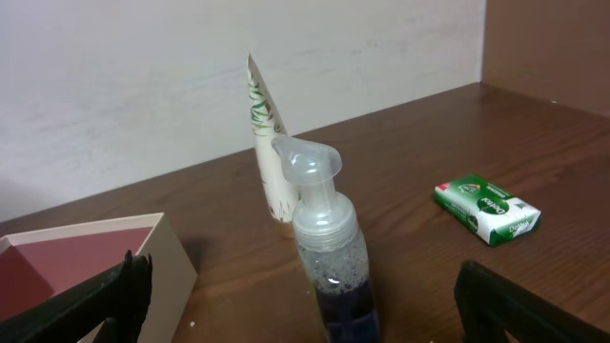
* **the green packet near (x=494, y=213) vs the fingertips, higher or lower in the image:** higher
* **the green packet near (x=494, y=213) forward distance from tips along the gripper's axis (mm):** 184
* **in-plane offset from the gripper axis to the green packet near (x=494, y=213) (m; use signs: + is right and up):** [+0.186, -0.092]
